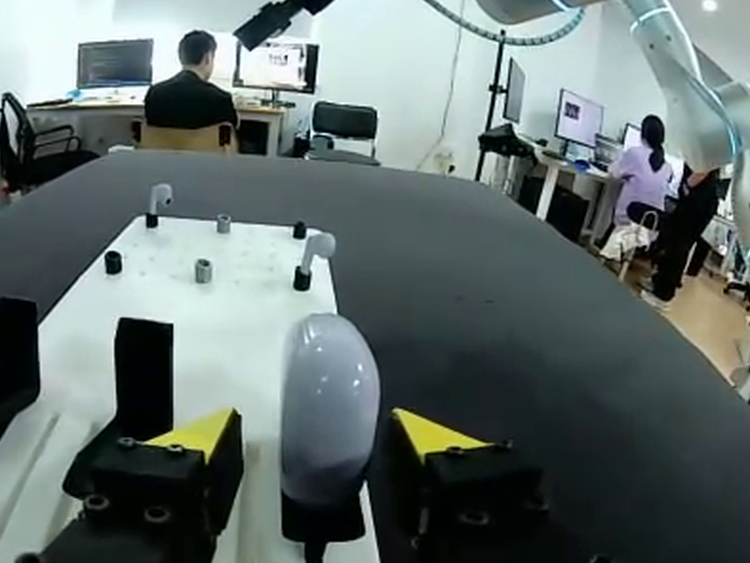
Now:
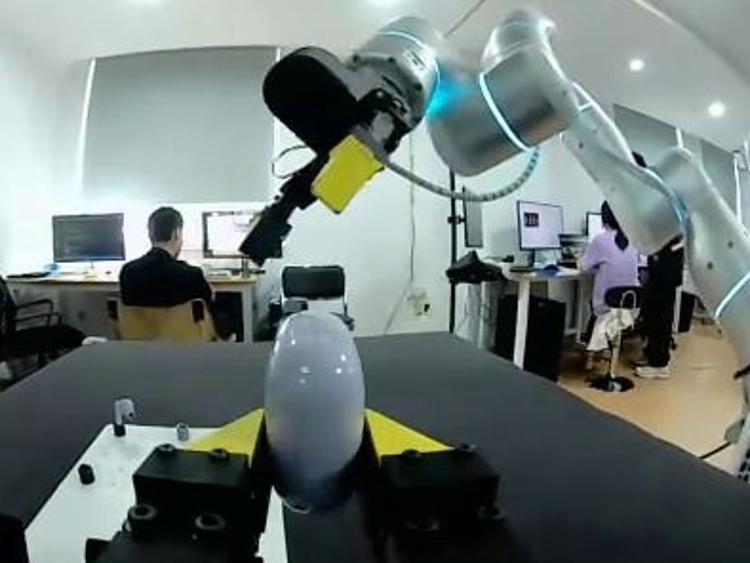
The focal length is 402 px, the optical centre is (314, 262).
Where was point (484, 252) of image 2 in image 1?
[520, 127]
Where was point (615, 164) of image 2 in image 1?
[682, 76]
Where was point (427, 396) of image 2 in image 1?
[469, 230]
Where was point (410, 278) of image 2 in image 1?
[440, 137]
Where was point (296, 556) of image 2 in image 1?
hidden
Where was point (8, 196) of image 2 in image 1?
[32, 28]
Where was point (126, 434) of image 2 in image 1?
[159, 226]
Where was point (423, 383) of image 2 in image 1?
[464, 218]
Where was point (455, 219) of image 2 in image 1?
[497, 89]
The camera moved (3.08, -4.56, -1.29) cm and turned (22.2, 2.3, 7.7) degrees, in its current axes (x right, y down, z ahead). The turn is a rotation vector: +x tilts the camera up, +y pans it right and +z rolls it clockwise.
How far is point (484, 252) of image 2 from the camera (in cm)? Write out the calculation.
Match in image 1: (520, 127)
Lens distortion: too large to triangulate
Depth ≈ 292.1 cm
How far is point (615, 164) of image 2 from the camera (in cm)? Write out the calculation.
Match in image 1: (682, 76)
Lens distortion: too large to triangulate
Depth ≈ 47.9 cm
